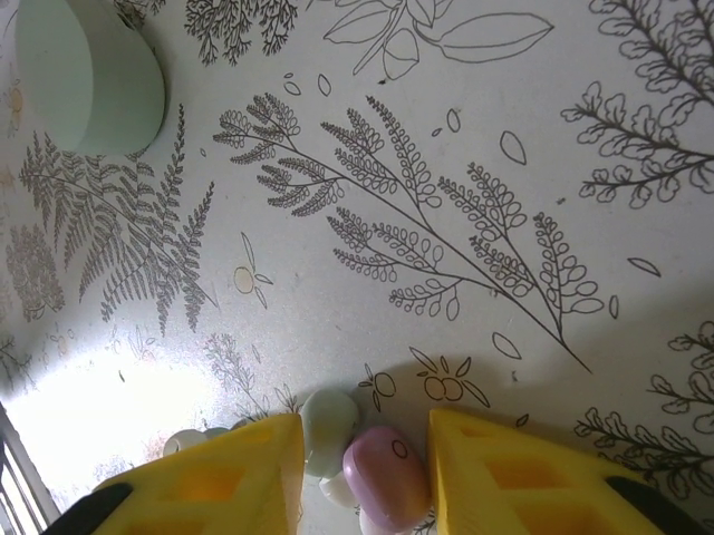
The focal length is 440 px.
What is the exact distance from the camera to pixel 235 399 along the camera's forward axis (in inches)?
5.28

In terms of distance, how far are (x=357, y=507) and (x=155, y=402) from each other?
9.5 centimetres

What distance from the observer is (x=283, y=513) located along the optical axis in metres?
0.071

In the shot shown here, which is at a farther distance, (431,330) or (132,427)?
(132,427)

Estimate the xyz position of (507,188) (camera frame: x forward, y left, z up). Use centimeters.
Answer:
(8.0, -2.7, 1.4)

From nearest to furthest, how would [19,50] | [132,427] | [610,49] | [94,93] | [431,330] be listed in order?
[610,49]
[431,330]
[94,93]
[19,50]
[132,427]

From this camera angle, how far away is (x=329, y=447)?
0.100m

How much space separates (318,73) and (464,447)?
8.6 centimetres

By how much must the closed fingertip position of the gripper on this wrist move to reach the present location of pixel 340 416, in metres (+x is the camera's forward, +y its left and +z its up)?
(0.008, 0.006, 0.001)

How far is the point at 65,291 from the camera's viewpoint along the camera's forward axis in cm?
20.2

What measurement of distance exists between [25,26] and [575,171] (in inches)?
6.58

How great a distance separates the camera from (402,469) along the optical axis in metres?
0.090

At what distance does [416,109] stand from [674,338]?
6.1 cm

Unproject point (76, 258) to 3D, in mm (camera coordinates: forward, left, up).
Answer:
(191, 126, 4)

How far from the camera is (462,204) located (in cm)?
8.5

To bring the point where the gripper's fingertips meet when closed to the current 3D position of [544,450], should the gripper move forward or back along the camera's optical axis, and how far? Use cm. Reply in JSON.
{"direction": "back", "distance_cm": 2.2}

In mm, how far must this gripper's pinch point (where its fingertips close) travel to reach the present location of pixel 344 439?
10

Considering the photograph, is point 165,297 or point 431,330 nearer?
point 431,330

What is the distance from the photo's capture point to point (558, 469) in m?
0.066

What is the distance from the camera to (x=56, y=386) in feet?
0.728

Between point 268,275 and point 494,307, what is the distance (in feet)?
0.206

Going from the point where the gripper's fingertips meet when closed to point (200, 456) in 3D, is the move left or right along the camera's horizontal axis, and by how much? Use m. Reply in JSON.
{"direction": "left", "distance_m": 0.028}

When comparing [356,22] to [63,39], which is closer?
[356,22]

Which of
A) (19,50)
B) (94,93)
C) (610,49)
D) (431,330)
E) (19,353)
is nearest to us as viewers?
(610,49)

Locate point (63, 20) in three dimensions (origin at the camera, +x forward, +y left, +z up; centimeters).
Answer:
(12.3, 8.5, 7.1)

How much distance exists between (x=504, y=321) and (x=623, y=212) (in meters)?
0.028

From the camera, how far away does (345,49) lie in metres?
0.097
